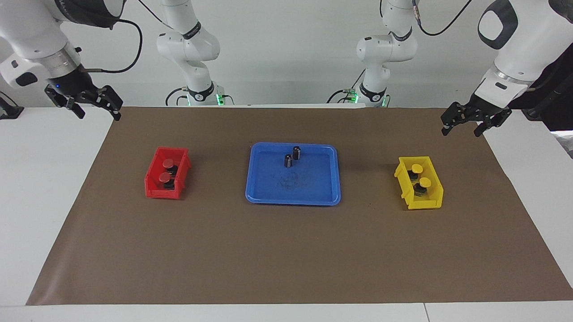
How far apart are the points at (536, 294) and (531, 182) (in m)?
0.436
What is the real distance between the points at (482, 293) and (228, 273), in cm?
75.6
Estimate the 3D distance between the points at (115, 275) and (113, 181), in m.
0.344
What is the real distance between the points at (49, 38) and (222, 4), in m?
1.149
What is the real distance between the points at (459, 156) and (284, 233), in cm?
78.0
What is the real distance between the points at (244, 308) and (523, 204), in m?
1.032
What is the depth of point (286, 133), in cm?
115.9
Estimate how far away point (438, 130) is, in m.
1.176
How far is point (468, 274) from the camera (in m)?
0.841
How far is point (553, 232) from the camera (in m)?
0.934
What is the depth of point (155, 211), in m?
0.941
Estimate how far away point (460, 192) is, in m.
1.007
